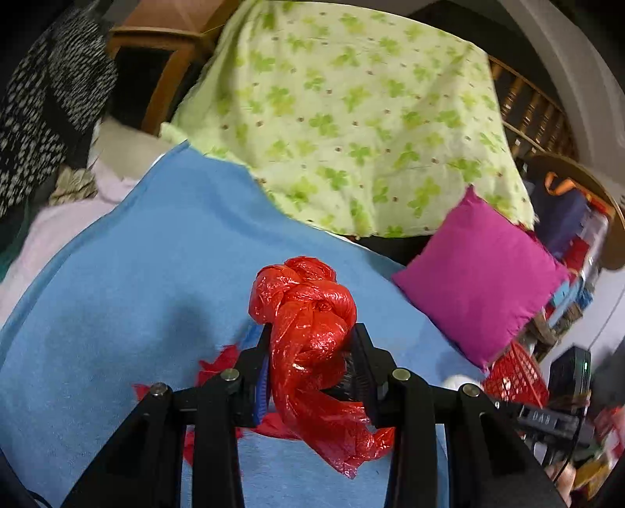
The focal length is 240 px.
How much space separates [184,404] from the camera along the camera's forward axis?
64 millimetres

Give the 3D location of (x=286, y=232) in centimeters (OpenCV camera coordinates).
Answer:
(-5.9, -8.3, 56.0)

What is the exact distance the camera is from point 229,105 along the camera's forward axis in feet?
2.349

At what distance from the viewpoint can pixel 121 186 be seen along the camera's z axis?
1.233ft

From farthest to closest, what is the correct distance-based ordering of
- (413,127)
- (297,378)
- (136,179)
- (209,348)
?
(413,127) > (136,179) > (209,348) > (297,378)

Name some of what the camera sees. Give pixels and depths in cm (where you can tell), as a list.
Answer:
- blue blanket (117, 293): 21.3 cm
- red mesh basket (516, 375)
- magenta cushion (481, 274): 47.4 cm
- green clover-print quilt (352, 117): 84.9 cm
- knotted red plastic bag (309, 313): 12.1 cm

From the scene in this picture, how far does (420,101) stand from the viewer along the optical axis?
832mm

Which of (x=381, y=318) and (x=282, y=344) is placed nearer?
(x=282, y=344)

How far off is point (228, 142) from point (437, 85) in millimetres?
983

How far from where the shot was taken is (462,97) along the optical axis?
0.675 meters

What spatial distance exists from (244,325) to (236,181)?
39.1 cm

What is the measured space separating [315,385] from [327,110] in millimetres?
990

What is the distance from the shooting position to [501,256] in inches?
17.78

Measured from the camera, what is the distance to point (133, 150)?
0.448 m

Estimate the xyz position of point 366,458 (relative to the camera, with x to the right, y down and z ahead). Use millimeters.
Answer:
(25, 86, 80)

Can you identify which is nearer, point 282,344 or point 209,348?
point 282,344

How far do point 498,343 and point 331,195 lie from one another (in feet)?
2.449

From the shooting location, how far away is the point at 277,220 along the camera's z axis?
1.946 ft
